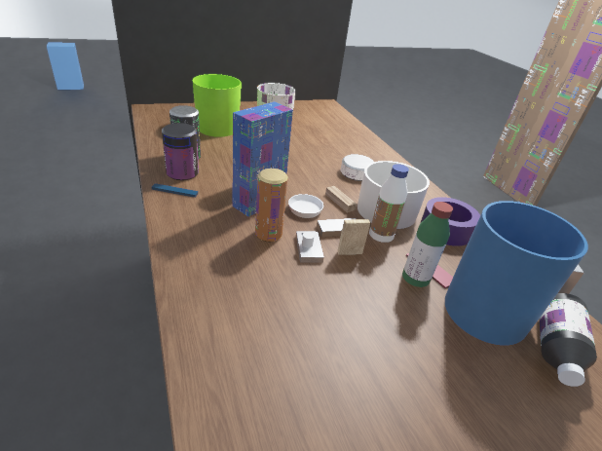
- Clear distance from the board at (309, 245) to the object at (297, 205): 5.7cm
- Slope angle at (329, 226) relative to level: 2°
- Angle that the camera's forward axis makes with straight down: 54°
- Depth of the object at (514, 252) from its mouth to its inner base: 16.9cm
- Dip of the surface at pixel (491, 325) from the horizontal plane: 89°
